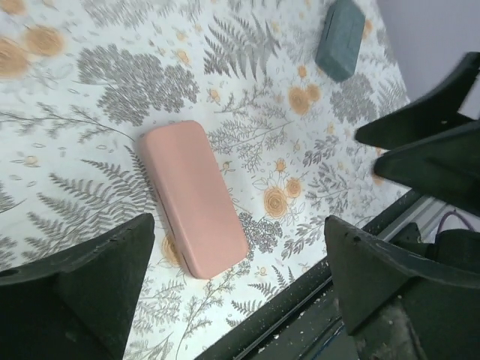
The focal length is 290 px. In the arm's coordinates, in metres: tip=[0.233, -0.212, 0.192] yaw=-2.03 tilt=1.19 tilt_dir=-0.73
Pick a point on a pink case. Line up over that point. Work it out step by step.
Pink case: pixel (182, 168)
Spot straight below the gripper: (141, 236)
Offset right in the image ~ 0.027 m
Offset up in the image ~ 0.068 m
Image right, in the arm's axes = (cos(yaw), sin(yaw)) = (cos(-2.03), sin(-2.03)) = (-0.443, -0.896)
Image up, in the arm's axes = (-sin(yaw), cos(yaw)) = (0.896, -0.443)
Move = offset right * image right + offset up * image up = 0.027 * (-0.443, -0.896) + 0.068 * (0.896, -0.443) = (0.049, -0.054) m
New position = tip + move = (0.233, -0.212) + (0.049, -0.054) = (0.282, -0.266) m
Distance to move = sqrt(0.049**2 + (-0.054)**2) = 0.073 m
Already lined up (within 0.02 m)? 0.073 >= 0.02, so no
